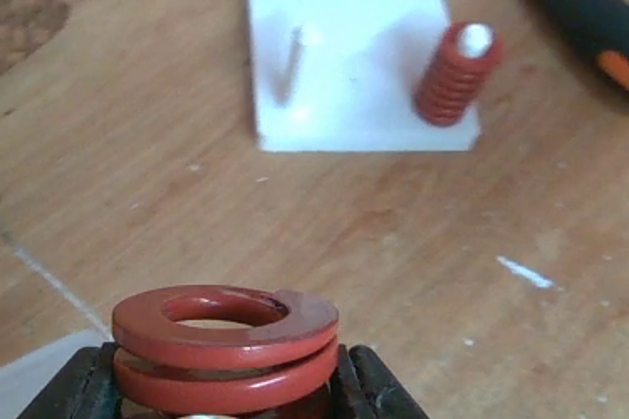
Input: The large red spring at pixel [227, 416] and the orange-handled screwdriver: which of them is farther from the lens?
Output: the orange-handled screwdriver
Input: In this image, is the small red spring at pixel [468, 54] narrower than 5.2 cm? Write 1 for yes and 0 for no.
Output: 1
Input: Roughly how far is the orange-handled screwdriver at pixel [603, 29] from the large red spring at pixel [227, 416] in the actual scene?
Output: 38.6 cm
